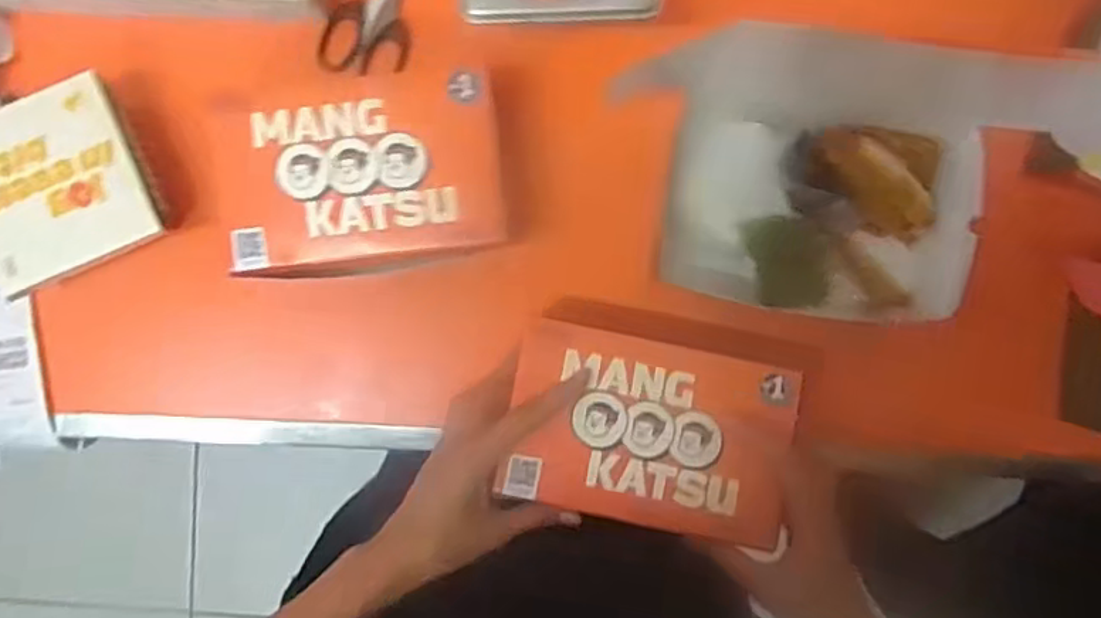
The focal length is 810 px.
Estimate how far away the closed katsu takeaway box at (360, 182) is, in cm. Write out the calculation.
Opposite edges: (221, 188), (500, 152)
True size ≈ 18.0 cm
Size in the image = sqrt((500 - 221)^2 + (188 - 152)^2) = 281 px
Depth = focal length * true size / size in the image = 810 * 18.0 / 281 = 51.9 cm
